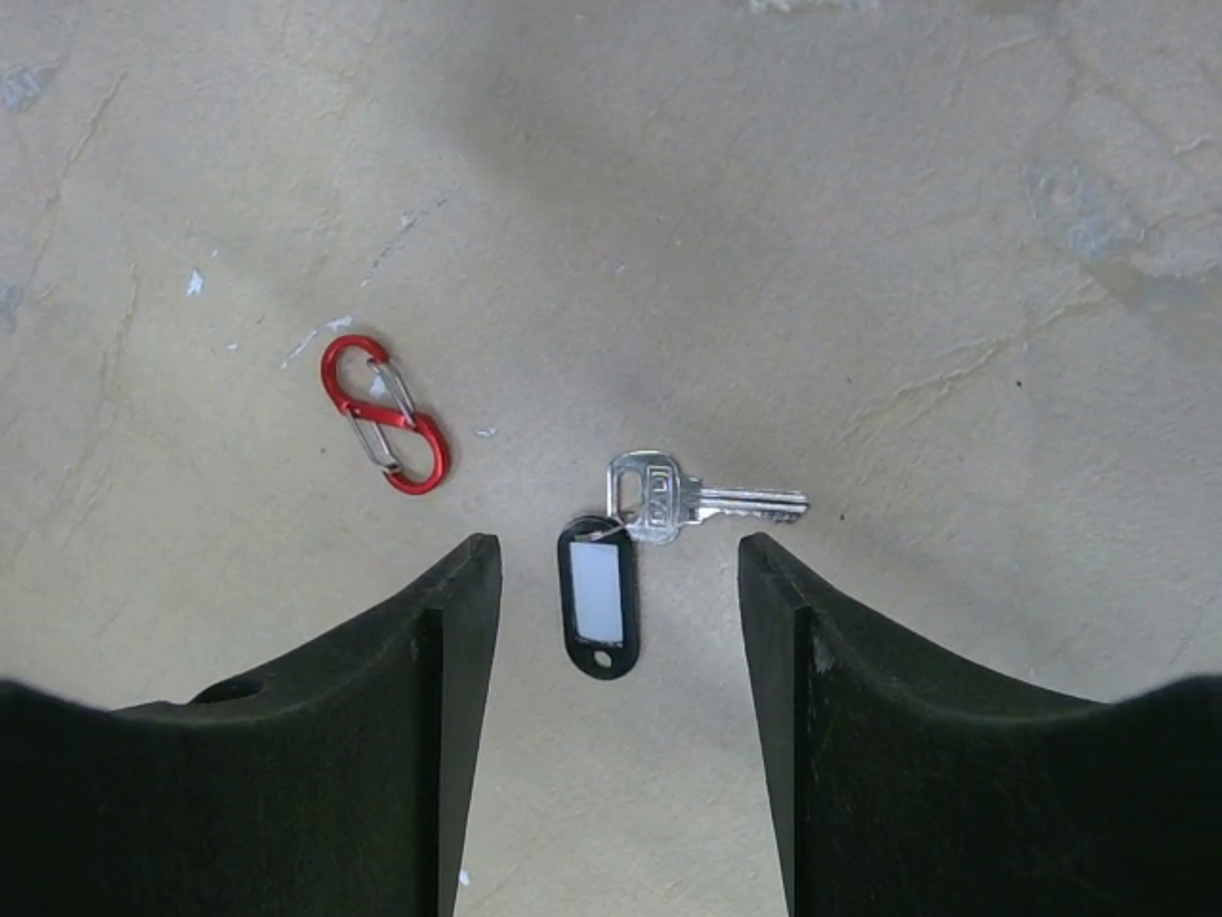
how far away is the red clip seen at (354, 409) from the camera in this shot 218 millimetres.
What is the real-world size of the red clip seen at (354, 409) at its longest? 51 millimetres.
